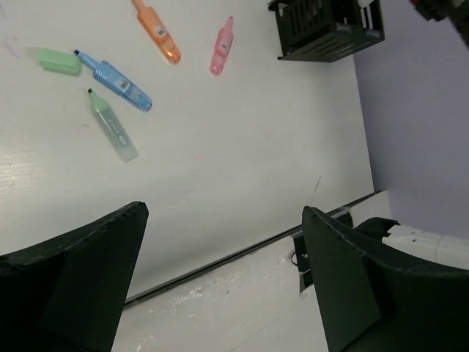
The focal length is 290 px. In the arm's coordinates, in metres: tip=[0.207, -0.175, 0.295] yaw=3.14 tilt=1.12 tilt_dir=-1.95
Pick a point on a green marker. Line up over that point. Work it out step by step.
Green marker: pixel (101, 110)
Where the gripper would land: (100, 209)
Gap right in the image: about -0.008 m
Gap up in the image: about 0.128 m
Image right, in the arm's axes = (cos(yaw), sin(yaw)) = (cos(3.14), sin(3.14)) = (-1.000, 0.002)
Image up, in the arm's axes = (-sin(yaw), cos(yaw)) = (-0.002, -1.000)
Move = gap right * image right + gap up * image up = -0.008 * (-1.000, 0.002) + 0.128 * (-0.002, -1.000) = (0.008, -0.128) m
New position = tip + move = (0.207, -0.175) + (0.008, -0.128) = (0.215, -0.303) m
Length of the move = sqrt(0.008^2 + (-0.128)^2) = 0.128 m
Lined up already (within 0.02 m)? 0.128 >= 0.02, so no
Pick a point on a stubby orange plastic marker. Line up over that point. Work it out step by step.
Stubby orange plastic marker: pixel (147, 16)
Where the gripper would land: (100, 209)
Gap right in the image: about 0.044 m
Gap up in the image: about 0.279 m
Image right, in the arm's axes = (cos(yaw), sin(yaw)) = (cos(3.14), sin(3.14)) = (-1.000, 0.002)
Image up, in the arm's axes = (-sin(yaw), cos(yaw)) = (-0.002, -1.000)
Move = gap right * image right + gap up * image up = 0.044 * (-1.000, 0.002) + 0.279 * (-0.002, -1.000) = (-0.045, -0.279) m
New position = tip + move = (0.207, -0.175) + (-0.045, -0.279) = (0.162, -0.454) m
Length of the move = sqrt((-0.045)^2 + (-0.279)^2) = 0.283 m
Lined up already (within 0.02 m)? 0.283 >= 0.02, so no
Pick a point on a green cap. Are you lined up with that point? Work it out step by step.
Green cap: pixel (53, 60)
Where the gripper would land: (100, 209)
Gap right in the image: about -0.066 m
Gap up in the image: about 0.176 m
Image right, in the arm's axes = (cos(yaw), sin(yaw)) = (cos(3.14), sin(3.14)) = (-1.000, 0.002)
Image up, in the arm's axes = (-sin(yaw), cos(yaw)) = (-0.002, -1.000)
Move = gap right * image right + gap up * image up = -0.066 * (-1.000, 0.002) + 0.176 * (-0.002, -1.000) = (0.066, -0.176) m
New position = tip + move = (0.207, -0.175) + (0.066, -0.176) = (0.273, -0.351) m
Length of the move = sqrt(0.066^2 + (-0.176)^2) = 0.188 m
Lined up (within 0.02 m)? 0.188 >= 0.02, so no
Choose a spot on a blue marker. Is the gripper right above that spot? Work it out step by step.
Blue marker: pixel (105, 73)
Where the gripper would land: (100, 209)
Gap right in the image: about -0.007 m
Gap up in the image: about 0.178 m
Image right, in the arm's axes = (cos(yaw), sin(yaw)) = (cos(3.14), sin(3.14)) = (-1.000, 0.002)
Image up, in the arm's axes = (-sin(yaw), cos(yaw)) = (-0.002, -1.000)
Move = gap right * image right + gap up * image up = -0.007 * (-1.000, 0.002) + 0.178 * (-0.002, -1.000) = (0.007, -0.178) m
New position = tip + move = (0.207, -0.175) + (0.007, -0.178) = (0.214, -0.353) m
Length of the move = sqrt(0.007^2 + (-0.178)^2) = 0.178 m
Lined up (within 0.02 m)? 0.178 >= 0.02, so no
